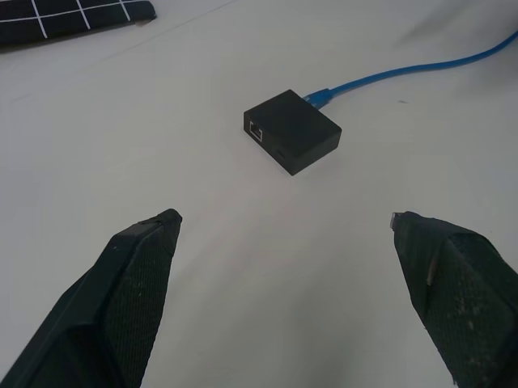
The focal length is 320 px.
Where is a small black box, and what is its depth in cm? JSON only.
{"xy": [292, 129], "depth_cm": 22.8}
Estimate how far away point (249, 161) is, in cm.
23.1
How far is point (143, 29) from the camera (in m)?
0.325
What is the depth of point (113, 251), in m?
0.070
